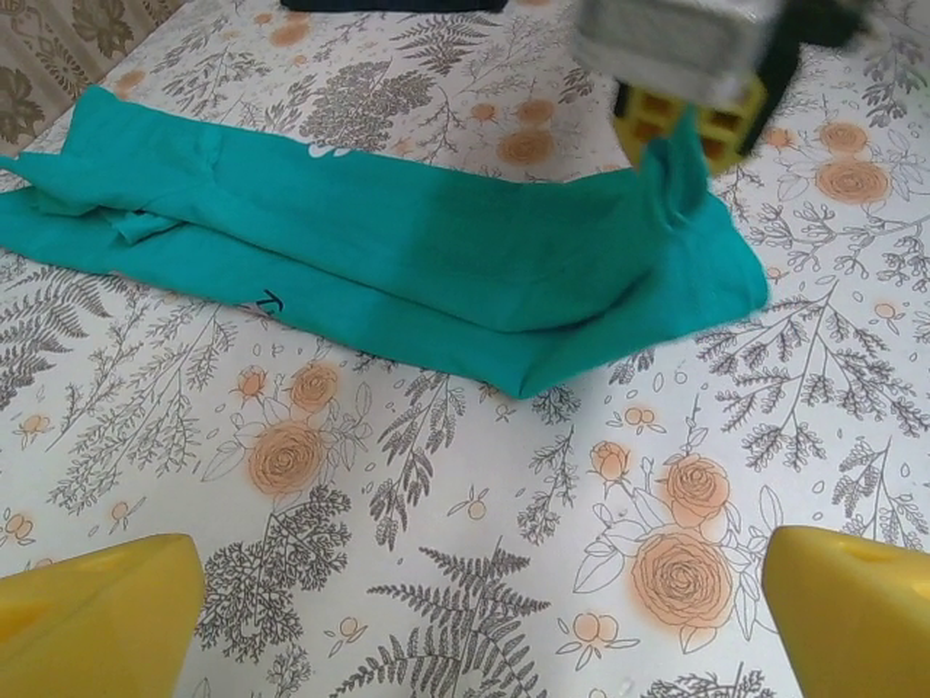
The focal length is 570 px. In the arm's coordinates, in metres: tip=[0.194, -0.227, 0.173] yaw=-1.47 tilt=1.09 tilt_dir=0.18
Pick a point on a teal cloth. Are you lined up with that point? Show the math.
Teal cloth: pixel (509, 284)
Spot straight below the gripper: (546, 671)
Offset right in the picture: about -0.003 m
Offset up in the picture: about 0.189 m
Picture right, in the arm's axes = (cos(yaw), sin(yaw)) = (cos(-1.47), sin(-1.47)) = (0.101, -0.995)
Picture up, in the arm's axes = (-sin(yaw), cos(yaw)) = (0.995, 0.101)
Move = offset right * picture right + offset up * picture up = -0.003 * (0.101, -0.995) + 0.189 * (0.995, 0.101) = (0.188, 0.022) m
Target = tip + move = (0.194, -0.227) + (0.188, 0.022) = (0.382, -0.205) m
Distance to move = sqrt(0.188^2 + 0.022^2) = 0.189 m
Lined up (within 0.02 m)? 0.189 >= 0.02, so no
